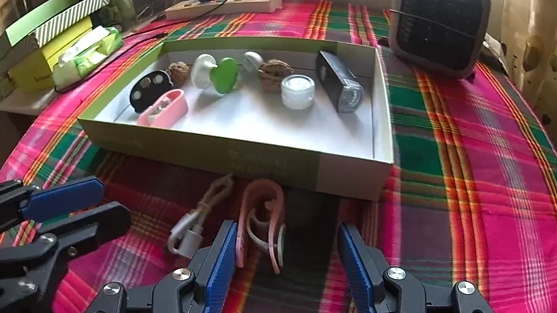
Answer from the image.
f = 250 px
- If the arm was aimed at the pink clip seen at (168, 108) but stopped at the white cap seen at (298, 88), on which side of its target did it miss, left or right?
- Right
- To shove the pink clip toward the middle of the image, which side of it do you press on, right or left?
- Left
